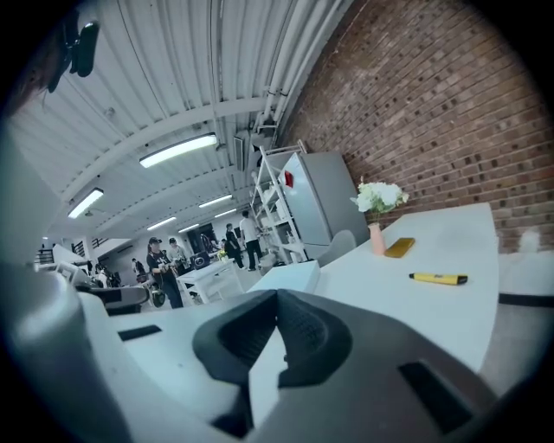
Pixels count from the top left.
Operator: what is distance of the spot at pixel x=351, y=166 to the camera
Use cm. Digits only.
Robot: 121.5
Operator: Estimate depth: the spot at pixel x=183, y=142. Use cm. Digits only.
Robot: 141.8
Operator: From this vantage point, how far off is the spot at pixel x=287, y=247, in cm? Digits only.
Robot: 209.7
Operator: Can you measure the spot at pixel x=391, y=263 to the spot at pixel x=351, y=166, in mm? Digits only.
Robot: 1185
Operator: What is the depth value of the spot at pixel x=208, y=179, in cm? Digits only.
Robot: 314.2
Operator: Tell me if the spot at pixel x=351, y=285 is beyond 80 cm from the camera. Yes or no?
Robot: No
